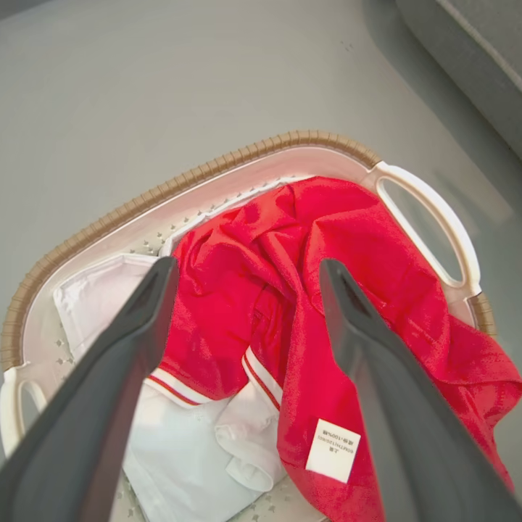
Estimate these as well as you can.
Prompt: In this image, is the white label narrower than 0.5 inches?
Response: no

